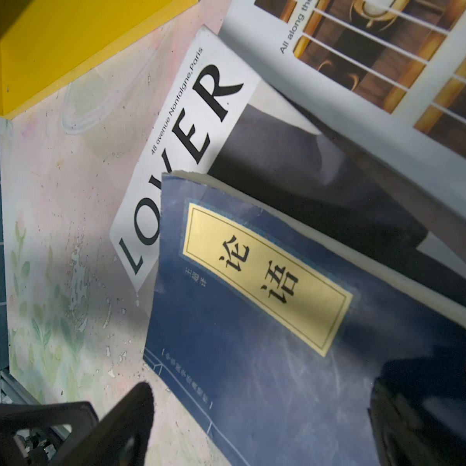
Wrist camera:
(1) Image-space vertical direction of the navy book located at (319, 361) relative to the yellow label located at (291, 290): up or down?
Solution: down
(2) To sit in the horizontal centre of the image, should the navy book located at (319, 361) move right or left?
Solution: left
